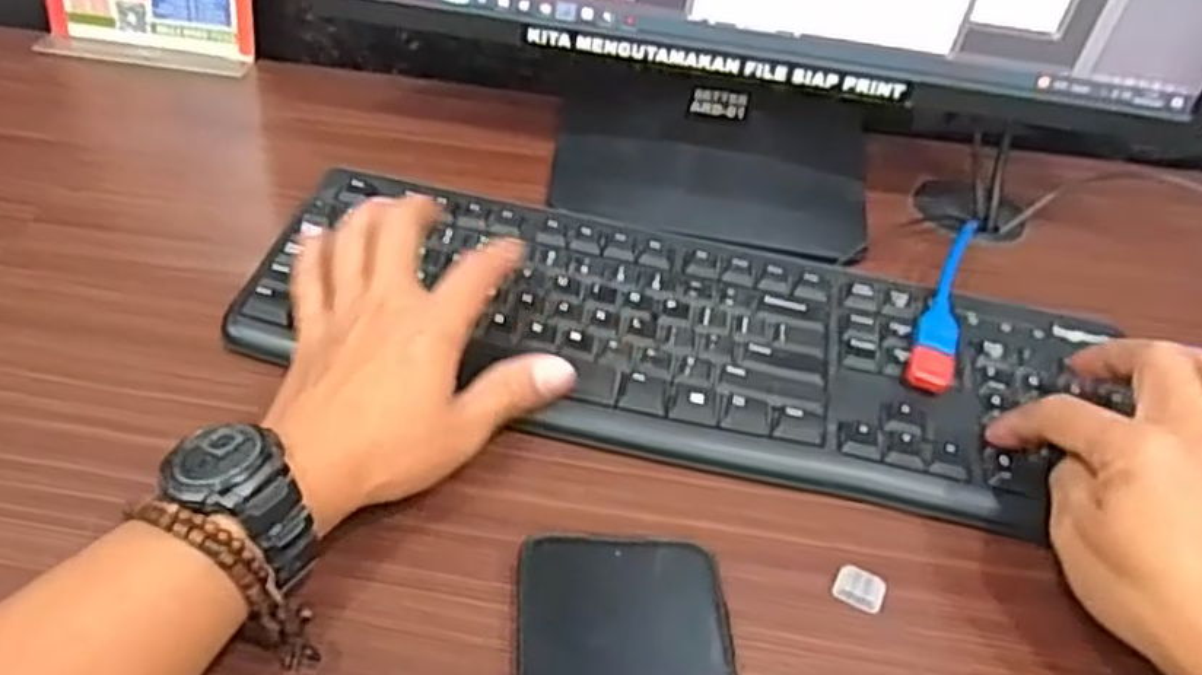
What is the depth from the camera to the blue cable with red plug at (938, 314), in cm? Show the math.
Opposite edges: (970, 218), (926, 393)
Actual size parallel to the image plane ≈ 9.2 cm
Size in pixels = √((970 - 926)² + (393 - 218)²) = 180 px
Focal length ≈ 980 px
Depth = focal length × actual size / size in pixels = 980 × 9.2 / 180 = 50.1 cm
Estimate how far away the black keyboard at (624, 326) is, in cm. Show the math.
Opposite edges: (246, 290), (1053, 464)
Actual size parallel to the image plane ≈ 41.6 cm
Size in pixels = √((1053 - 246)² + (464 - 290)²) = 826 px
Depth = focal length × actual size / size in pixels = 980 × 41.6 / 826 = 49.4 cm
